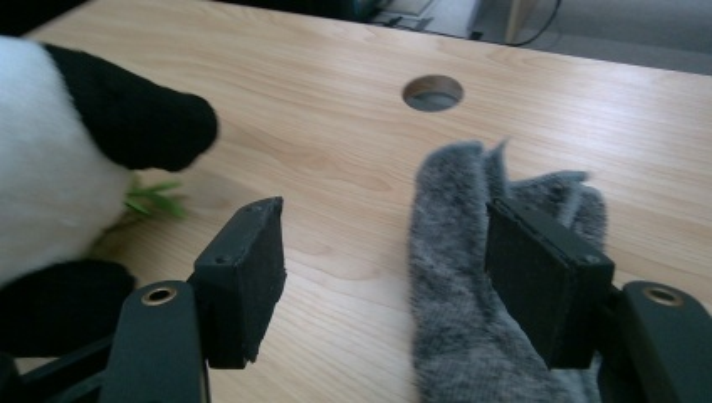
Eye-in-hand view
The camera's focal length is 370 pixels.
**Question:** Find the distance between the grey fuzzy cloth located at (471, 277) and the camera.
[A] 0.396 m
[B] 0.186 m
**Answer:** B

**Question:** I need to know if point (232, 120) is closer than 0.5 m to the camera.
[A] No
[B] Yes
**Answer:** B

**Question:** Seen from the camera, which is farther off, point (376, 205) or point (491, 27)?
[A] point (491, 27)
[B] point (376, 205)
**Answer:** A

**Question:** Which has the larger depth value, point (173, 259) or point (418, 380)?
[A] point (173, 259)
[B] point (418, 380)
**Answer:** A

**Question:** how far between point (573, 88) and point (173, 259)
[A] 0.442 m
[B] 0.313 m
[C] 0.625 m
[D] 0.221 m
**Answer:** B

